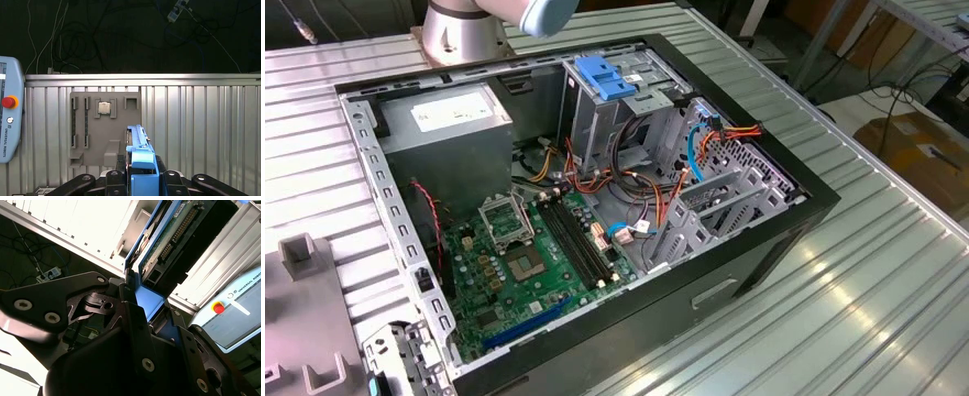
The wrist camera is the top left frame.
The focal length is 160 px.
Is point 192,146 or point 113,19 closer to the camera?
point 192,146

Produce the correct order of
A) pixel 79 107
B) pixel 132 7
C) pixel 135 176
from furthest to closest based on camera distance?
pixel 132 7 > pixel 79 107 > pixel 135 176

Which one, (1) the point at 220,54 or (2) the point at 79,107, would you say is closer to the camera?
(2) the point at 79,107

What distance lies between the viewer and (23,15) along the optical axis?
4.261 feet

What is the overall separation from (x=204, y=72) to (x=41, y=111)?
1258 mm

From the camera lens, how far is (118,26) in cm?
130.4

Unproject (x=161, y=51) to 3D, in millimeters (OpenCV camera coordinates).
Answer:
(252, -397, 1318)

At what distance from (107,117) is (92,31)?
106.0cm

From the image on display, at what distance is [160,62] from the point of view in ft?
4.33

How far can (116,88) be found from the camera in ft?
1.57

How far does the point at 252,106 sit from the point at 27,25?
1.59m

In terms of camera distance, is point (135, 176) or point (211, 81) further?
point (211, 81)

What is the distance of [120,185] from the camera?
0.10 m

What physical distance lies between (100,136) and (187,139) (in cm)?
26.0

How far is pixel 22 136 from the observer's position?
0.47m

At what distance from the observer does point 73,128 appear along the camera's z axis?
0.46 metres

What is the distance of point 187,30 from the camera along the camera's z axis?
1317 mm

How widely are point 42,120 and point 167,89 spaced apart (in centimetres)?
38.5

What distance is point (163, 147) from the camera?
1.588 feet

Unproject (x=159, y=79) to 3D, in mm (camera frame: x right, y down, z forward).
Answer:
(87, -62, 482)

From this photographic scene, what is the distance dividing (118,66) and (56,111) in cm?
89.8

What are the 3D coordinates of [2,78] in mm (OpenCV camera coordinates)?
(-352, -58, 438)

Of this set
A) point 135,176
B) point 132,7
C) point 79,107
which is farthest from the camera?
point 132,7
